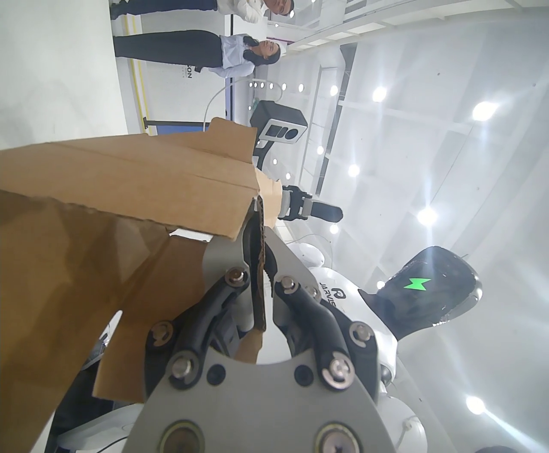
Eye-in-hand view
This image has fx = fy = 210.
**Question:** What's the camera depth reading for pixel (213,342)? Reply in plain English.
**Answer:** Seen from the camera, pixel (213,342) lies at a depth of 7.4 cm.

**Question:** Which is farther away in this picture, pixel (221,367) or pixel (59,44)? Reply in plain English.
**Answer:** Looking at pixel (221,367) and pixel (59,44), the one further back is pixel (59,44).

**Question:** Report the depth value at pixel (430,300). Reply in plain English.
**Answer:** Pixel (430,300) sits 47.8 cm from the camera.

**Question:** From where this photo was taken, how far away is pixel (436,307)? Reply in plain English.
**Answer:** Relative to the camera, pixel (436,307) sits at a depth of 47.2 cm.

